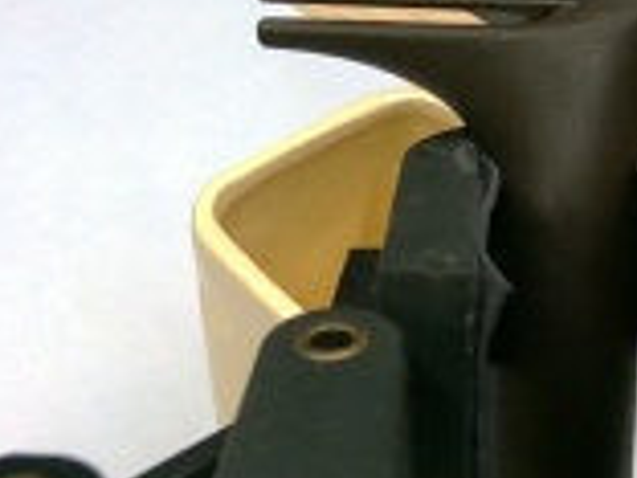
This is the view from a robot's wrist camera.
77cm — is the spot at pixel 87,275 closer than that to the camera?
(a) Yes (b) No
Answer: a
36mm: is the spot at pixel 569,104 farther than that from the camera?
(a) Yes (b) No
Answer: a
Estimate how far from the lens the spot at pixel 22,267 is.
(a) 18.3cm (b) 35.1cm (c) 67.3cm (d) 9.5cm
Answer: b
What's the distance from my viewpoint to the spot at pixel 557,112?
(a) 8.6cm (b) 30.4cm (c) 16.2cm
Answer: a
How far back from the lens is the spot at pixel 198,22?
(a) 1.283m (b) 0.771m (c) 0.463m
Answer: c
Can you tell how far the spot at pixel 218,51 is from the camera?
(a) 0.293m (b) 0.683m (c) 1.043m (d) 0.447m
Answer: d
